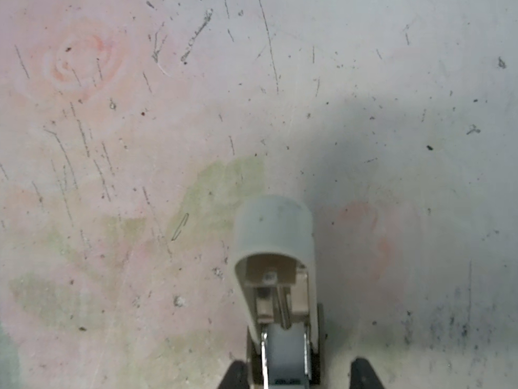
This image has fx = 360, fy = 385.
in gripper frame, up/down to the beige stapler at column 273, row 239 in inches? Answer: up 1.5
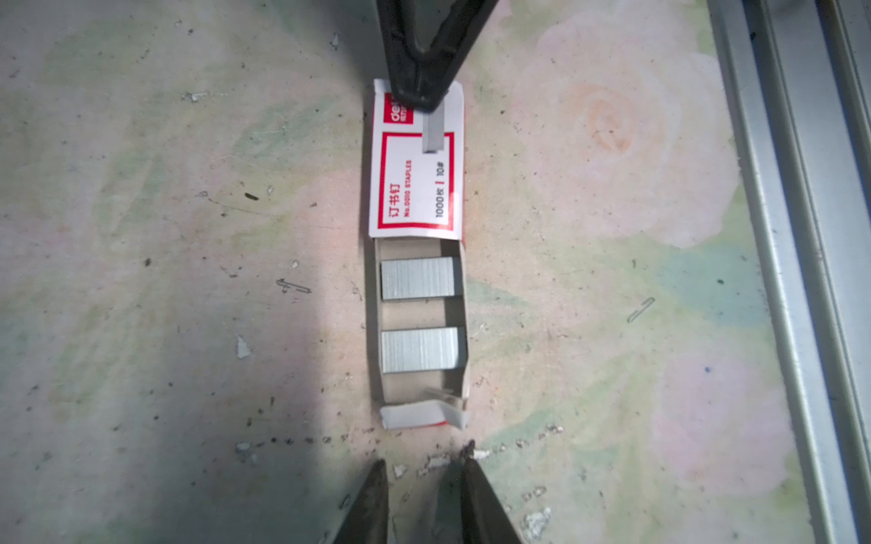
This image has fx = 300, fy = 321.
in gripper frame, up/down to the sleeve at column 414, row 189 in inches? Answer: up 2.9
